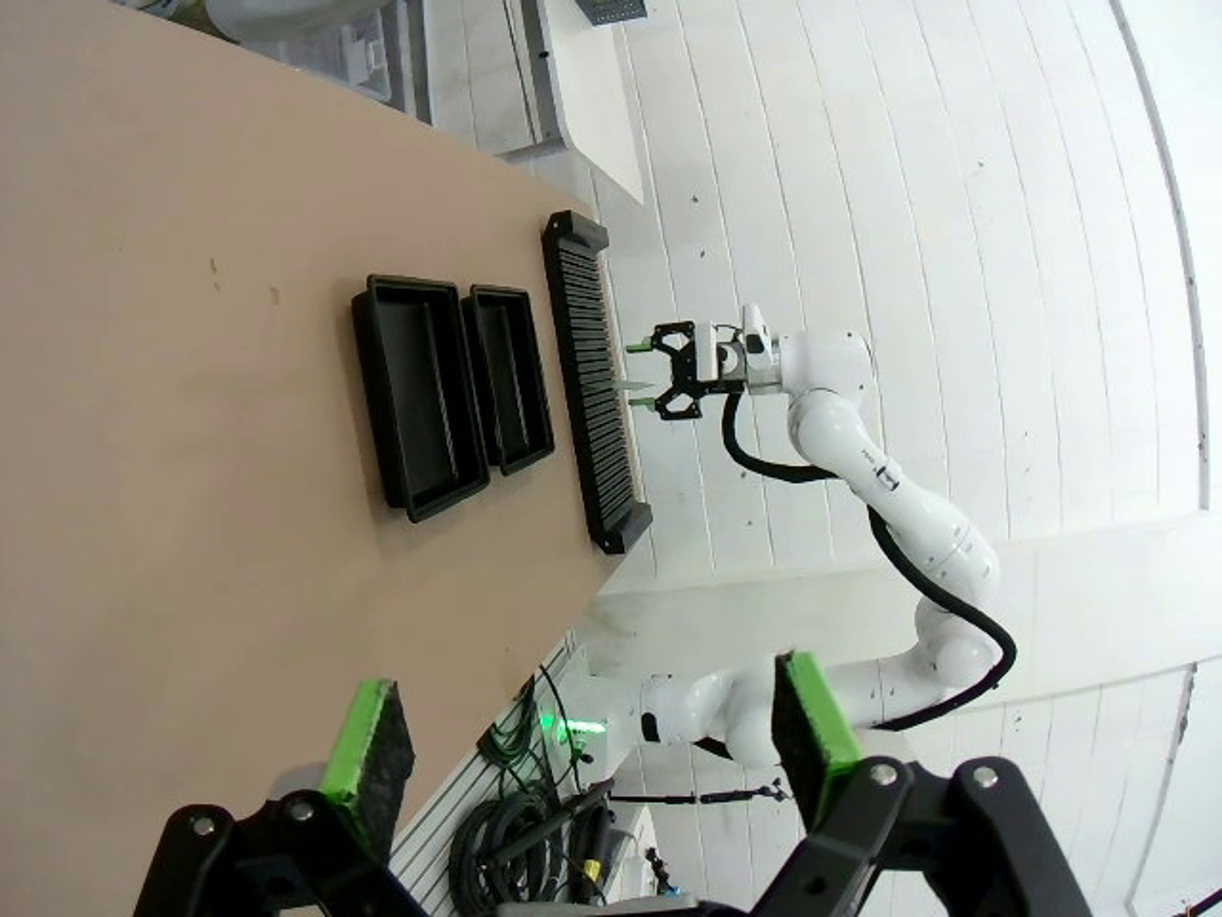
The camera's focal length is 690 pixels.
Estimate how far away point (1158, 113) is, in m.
1.502
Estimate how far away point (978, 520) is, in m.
1.936
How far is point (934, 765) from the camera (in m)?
2.067
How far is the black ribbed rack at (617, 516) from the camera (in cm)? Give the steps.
Actual span ≈ 47.6 cm
Edge pixels: (570, 213), (623, 552)
Span in the image = √((623 - 570)² + (552 - 213)²) = 343 px
Depth = focal length · actual span / span in the image = 690 · 47.6 / 343 = 95.8 cm
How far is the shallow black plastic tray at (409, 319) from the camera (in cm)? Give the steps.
Actual span ≈ 19.0 cm
Edge pixels: (400, 278), (440, 510)
Span in the image = √((440 - 400)² + (510 - 278)²) = 235 px
Depth = focal length · actual span / span in the image = 690 · 19.0 / 235 = 55.8 cm
